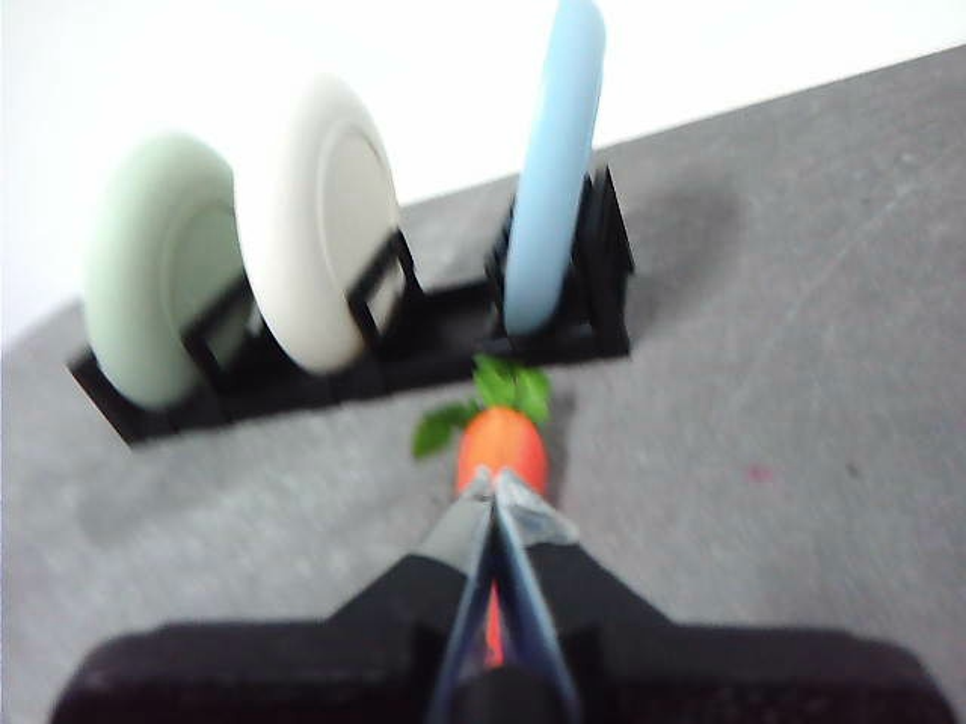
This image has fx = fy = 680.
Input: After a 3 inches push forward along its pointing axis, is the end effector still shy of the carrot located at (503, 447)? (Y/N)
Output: Y
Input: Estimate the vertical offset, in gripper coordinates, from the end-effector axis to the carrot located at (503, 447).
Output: down by 3.2 inches
